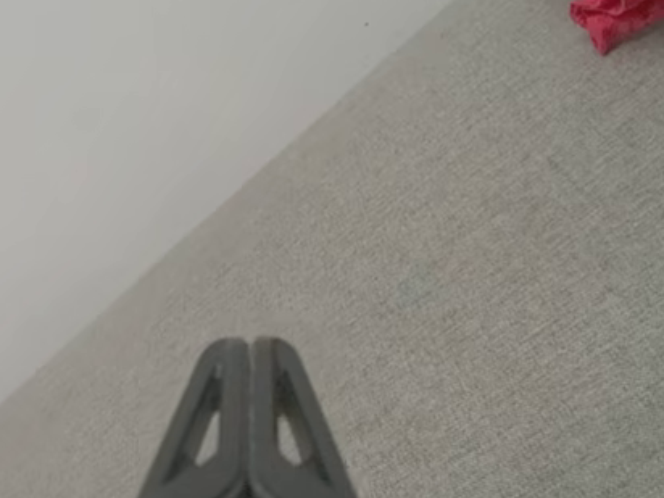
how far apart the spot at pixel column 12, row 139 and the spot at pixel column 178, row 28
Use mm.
Around 151 mm.

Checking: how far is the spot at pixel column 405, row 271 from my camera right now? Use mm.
Around 284 mm.

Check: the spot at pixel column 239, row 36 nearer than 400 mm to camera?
Nope.

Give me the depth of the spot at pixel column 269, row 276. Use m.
Around 0.344 m.

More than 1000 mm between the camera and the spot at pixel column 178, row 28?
Nope.

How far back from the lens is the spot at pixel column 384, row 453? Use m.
Around 0.241 m.

